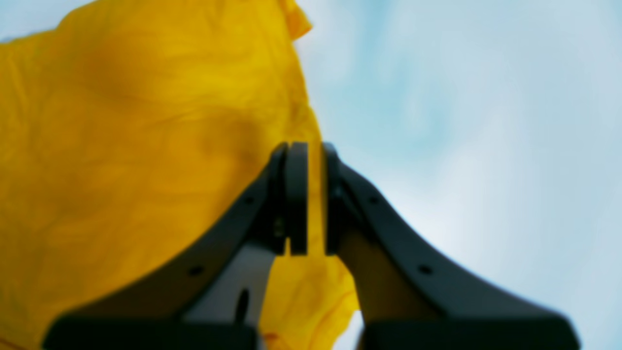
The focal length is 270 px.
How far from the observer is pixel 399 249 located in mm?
64

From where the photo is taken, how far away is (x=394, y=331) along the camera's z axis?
39 millimetres

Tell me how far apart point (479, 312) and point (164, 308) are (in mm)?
57

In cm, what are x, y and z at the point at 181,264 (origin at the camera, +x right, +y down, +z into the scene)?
(-2.9, 2.0, 6.0)

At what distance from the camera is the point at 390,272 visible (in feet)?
0.205

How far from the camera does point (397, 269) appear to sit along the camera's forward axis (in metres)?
0.060

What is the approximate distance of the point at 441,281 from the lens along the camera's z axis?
0.181 feet

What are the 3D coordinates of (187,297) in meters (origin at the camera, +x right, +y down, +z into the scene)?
(-0.024, 0.023, 0.051)

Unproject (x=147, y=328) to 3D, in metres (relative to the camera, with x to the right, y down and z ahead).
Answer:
(-0.024, 0.023, 0.039)

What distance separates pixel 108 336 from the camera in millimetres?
40

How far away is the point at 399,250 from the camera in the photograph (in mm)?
64

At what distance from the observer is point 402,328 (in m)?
0.039

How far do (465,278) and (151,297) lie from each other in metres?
0.063

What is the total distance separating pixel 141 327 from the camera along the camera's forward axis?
1.54 inches
